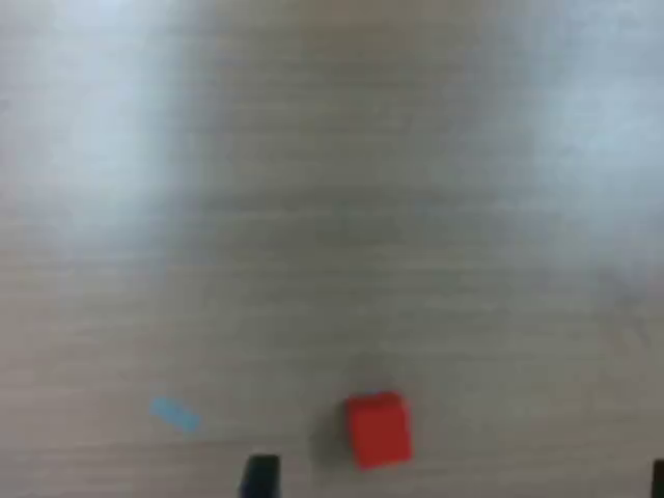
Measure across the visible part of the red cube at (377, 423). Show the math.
Real span ≈ 3.4 cm
Edges: (373, 393), (383, 466)
Span in the image = √((383 - 373)² + (466 - 393)²) = 74 px
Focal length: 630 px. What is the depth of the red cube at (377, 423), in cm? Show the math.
Distance from the camera = focal length × real span / span in the image = 630 × 3.4 / 74 = 28.9 cm
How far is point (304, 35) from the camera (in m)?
0.306
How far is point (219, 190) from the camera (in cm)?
30.1
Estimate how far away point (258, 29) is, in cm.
30.4
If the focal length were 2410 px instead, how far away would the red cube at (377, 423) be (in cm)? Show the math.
Distance from the camera = focal length × real span / span in the image = 2410 × 3.4 / 74 = 110.7 cm
